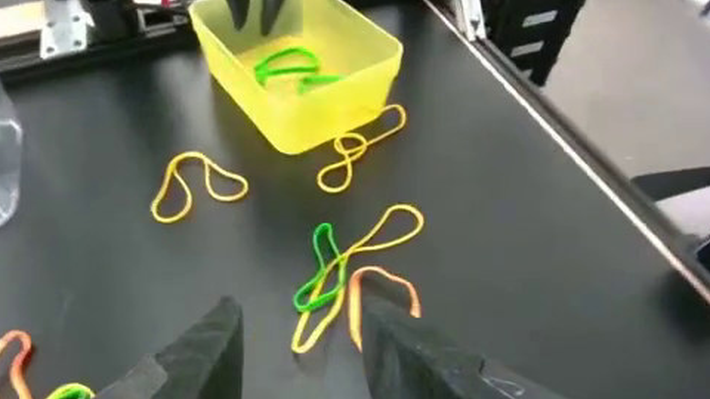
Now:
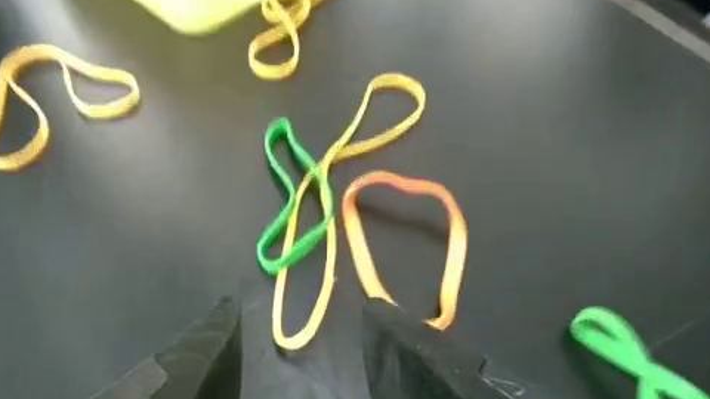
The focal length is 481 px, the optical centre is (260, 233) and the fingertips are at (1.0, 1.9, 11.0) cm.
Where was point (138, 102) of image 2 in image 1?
[246, 193]
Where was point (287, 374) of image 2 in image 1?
[299, 377]
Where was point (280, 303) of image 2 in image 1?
[301, 330]
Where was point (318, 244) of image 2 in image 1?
[331, 300]
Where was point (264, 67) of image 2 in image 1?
[326, 183]
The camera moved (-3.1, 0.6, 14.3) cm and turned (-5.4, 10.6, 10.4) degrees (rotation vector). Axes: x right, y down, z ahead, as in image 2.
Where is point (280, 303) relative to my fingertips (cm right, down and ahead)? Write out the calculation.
Same point in image 1: (301, 330)
Lens distortion: small
With the camera's turn undone = (301, 330) rotated by (5.4, -10.6, -10.4) degrees = (225, 283)
Shift in x = 225 - 280 = -55 px
Pixels from centre = 225 - 260 = -35 px
Depth = (focal length * move right - pixels from centre * move ahead) / shift = (481 * (-3.1) - (-35) * 14.3) / (-55) = (-1491.1 - (-500.5)) / (-55) = -990.6 / (-55) = 18.0 cm
Right of the camera = (x - centre x) * depth / focal length = (280 - 260) * 18.0 / 481 = 0.7 cm
Down from the camera = (y - centre y) * depth / focal length = (303 - 233) * 18.0 / 481 = 2.6 cm
Offset = (right, down, depth) - fingertips = (0.7, 2.6, 18.0) - (1.0, 1.9, 11.0) = (-0.3, 0.7, 7.0) cm
Would closing now pinch that exact spot? no
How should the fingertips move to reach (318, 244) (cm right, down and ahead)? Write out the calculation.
Same point in image 1: (331, 300)
Lens distortion: small
With the camera's turn undone = (331, 300) rotated by (5.4, -10.6, -10.4) degrees = (248, 248)
Shift in x = 248 - 318 = -70 px
Pixels from centre = 248 - 260 = -12 px
Depth = (focal length * move right - pixels from centre * move ahead) / shift = (481 * (-3.1) - (-12) * 14.3) / (-70) = (-1491.1 - (-171.6)) / (-70) = -1319.5 / (-70) = 18.9 cm
Right of the camera = (x - centre x) * depth / focal length = (318 - 260) * 18.9 / 481 = 2.3 cm
Down from the camera = (y - centre y) * depth / focal length = (244 - 233) * 18.9 / 481 = 0.4 cm
Offset = (right, down, depth) - fingertips = (2.3, 0.4, 18.9) - (1.0, 1.9, 11.0) = (1.3, -1.5, 7.9) cm
Would closing now pinch that exact spot? no
